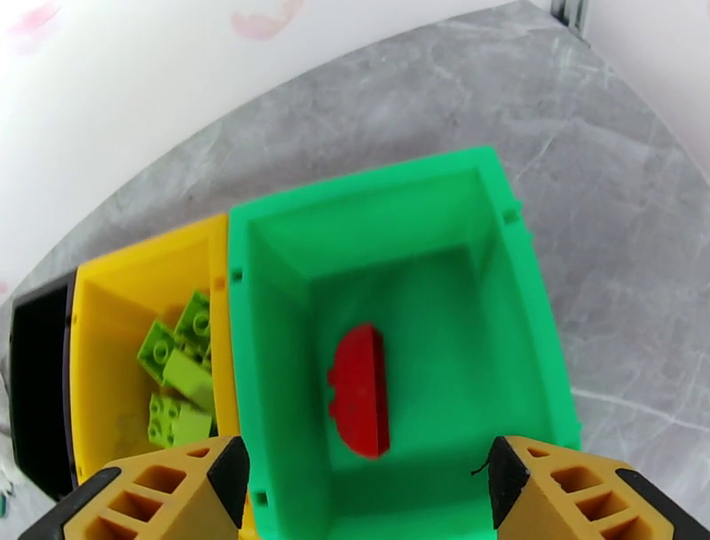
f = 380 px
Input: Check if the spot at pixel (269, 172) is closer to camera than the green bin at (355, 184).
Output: No.
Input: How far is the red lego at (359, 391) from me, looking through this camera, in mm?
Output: Approx. 163 mm.
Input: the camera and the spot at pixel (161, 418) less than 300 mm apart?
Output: Yes.
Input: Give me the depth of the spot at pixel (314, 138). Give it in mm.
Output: Approx. 266 mm.
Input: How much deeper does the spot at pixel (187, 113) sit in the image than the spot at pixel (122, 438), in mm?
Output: Approx. 110 mm.
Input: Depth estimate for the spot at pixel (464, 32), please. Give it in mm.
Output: Approx. 278 mm.
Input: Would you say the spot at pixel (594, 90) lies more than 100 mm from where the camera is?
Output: Yes.
